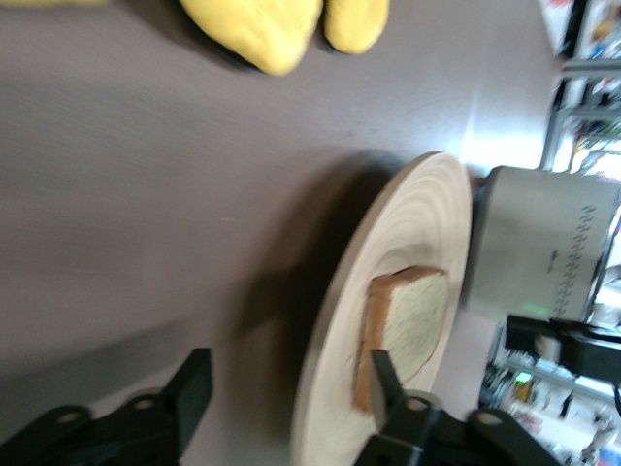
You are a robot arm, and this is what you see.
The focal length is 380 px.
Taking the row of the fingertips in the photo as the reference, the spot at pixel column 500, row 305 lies above it.
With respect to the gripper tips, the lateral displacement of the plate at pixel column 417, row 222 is 0.085 m right.
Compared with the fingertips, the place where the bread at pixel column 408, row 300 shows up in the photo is higher.
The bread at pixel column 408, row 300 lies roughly 0.113 m from the fingertips.
